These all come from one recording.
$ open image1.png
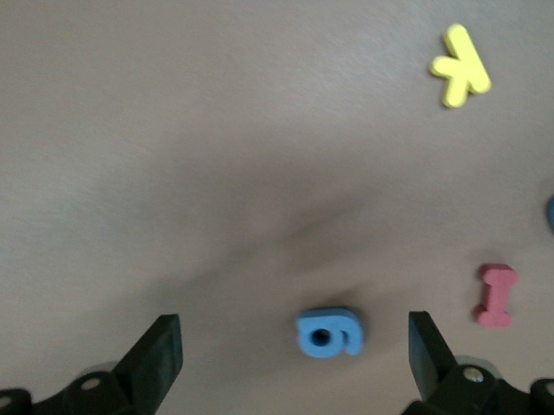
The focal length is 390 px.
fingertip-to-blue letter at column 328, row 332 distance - 49mm
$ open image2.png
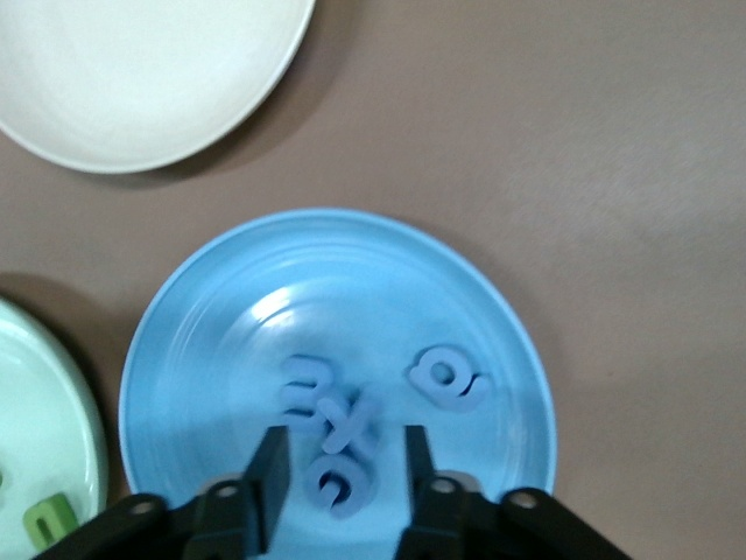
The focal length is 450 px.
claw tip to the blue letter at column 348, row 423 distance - 44mm
